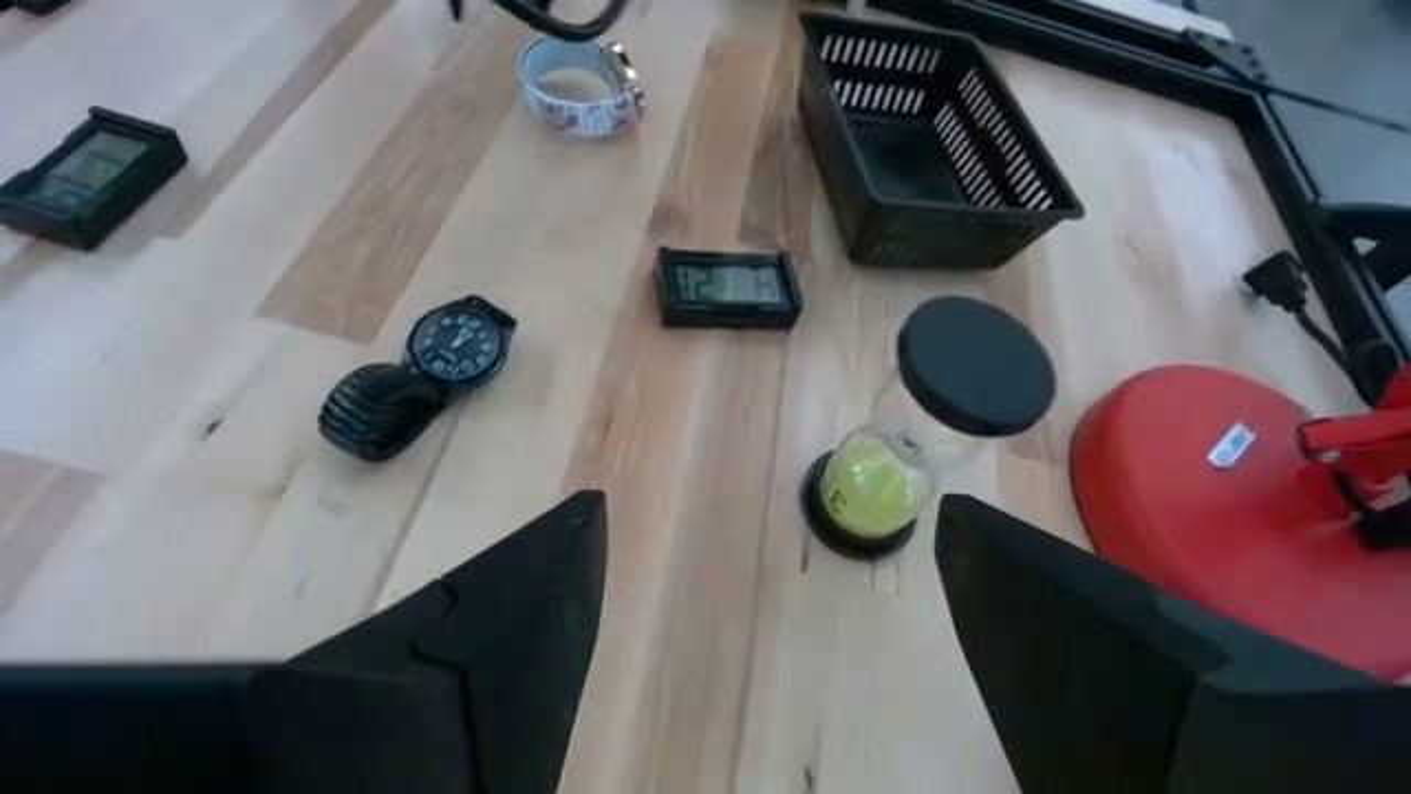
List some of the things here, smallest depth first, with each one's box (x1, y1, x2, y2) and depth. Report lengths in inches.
black wristwatch: [320, 296, 516, 461]; 10.6 in
black digital timer: [0, 108, 187, 249]; 11.3 in
red round lamp base: [1071, 366, 1411, 679]; 11.5 in
black digital timer: [657, 247, 803, 329]; 12.4 in
white wristwatch: [518, 37, 646, 137]; 15.8 in
black power plug: [1243, 251, 1307, 313]; 15.8 in
black plastic basket: [798, 13, 1083, 269]; 16.9 in

